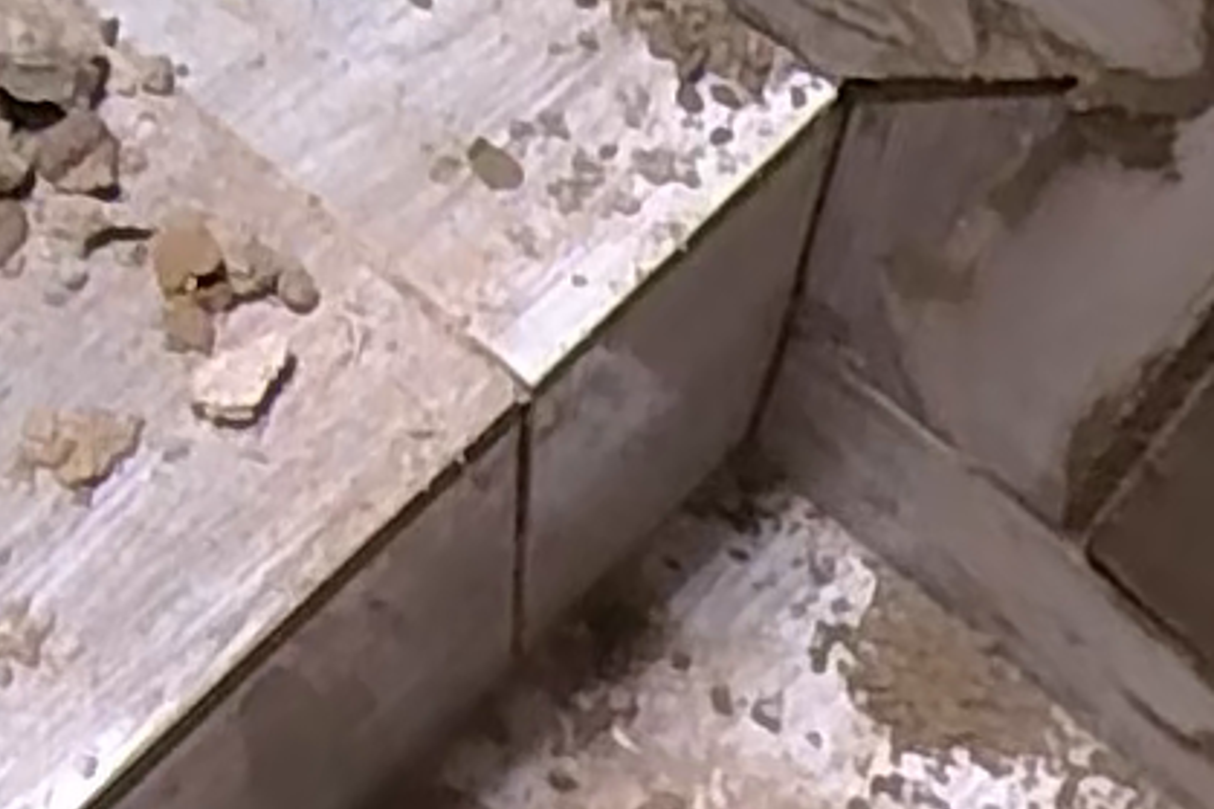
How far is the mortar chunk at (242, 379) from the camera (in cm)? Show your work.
Opposite edges: (191, 378), (288, 378)
Physical span: about 1.9 cm
Apparent span = 288 - 191 = 97 px
Focal length: about 1800 px
Distance from the camera = focal length * physical span / apparent span = 1800 * 1.9 / 97 = 35.3 cm
